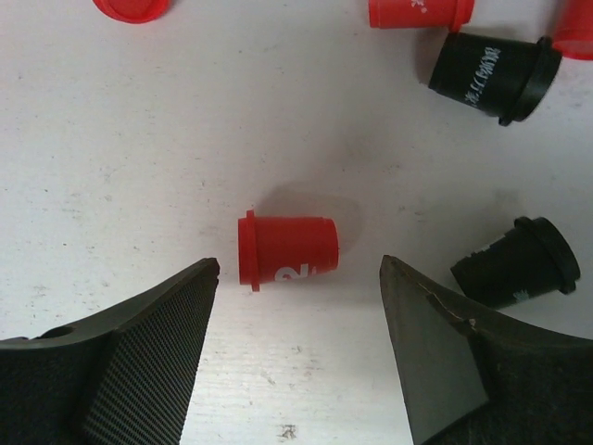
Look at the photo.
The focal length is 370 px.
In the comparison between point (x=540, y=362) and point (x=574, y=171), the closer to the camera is point (x=540, y=362).
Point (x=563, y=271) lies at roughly 5.6 inches from the camera.
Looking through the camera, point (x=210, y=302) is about 5.7 inches away.
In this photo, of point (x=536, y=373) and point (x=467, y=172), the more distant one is point (x=467, y=172).
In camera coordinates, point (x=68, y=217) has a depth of 7.5 inches.
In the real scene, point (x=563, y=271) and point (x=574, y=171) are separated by 2.2 inches, point to point.
